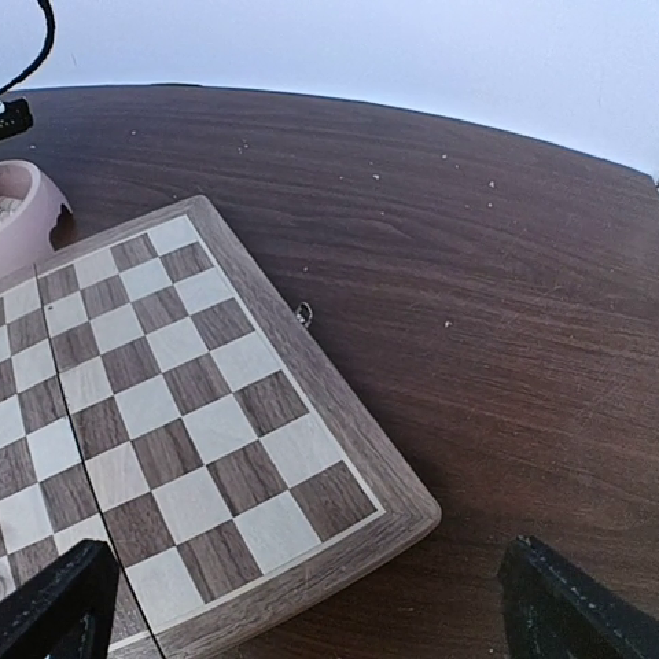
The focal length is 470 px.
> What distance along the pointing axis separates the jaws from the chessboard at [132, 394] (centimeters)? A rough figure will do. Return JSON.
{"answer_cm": 14}
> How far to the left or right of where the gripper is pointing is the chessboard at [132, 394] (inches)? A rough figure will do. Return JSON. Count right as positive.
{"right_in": -4}
